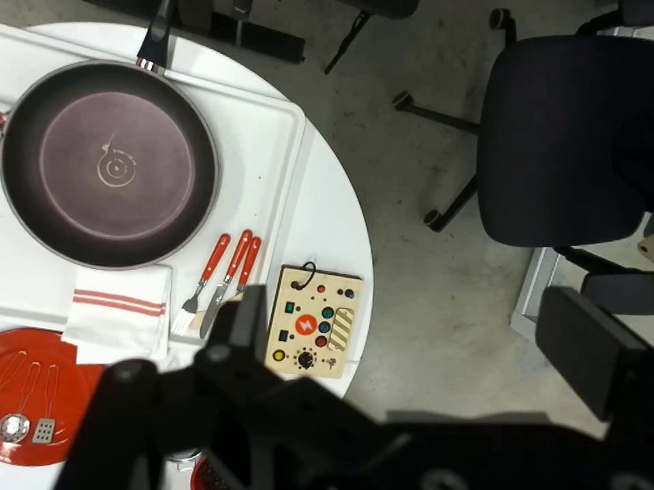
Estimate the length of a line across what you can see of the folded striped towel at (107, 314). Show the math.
Actual size ≈ 15.9 cm
Opposite edges: (69, 314), (169, 314)
Size in pixels = 169 - 69 = 100 px
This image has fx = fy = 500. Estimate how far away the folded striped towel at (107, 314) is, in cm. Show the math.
Depth = focal length · actual size / size in pixels = 500 · 15.9 / 100 = 79.5 cm
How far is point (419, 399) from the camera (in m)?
1.778
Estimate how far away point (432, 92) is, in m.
1.549
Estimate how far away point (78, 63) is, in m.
0.690
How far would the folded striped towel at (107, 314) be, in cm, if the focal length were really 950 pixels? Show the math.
Depth = focal length · actual size / size in pixels = 950 · 15.9 / 100 = 151.1 cm
